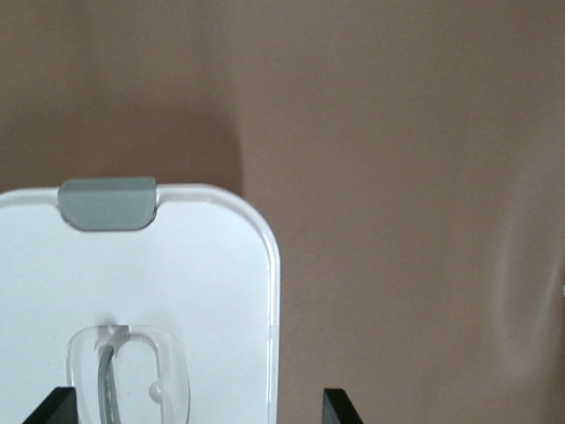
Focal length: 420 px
Say the grey clip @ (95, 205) is blown leftward. Does it drift toward the middle or the edge of the image?
A: the middle
B: the edge
Answer: B
Reading the image from its top edge downward, does the grey clip come before the lid?
A: yes
B: no
Answer: A
Scanning the photo from top to bottom, which of the lid or the grey clip would you reach first?
A: the lid
B: the grey clip
Answer: B
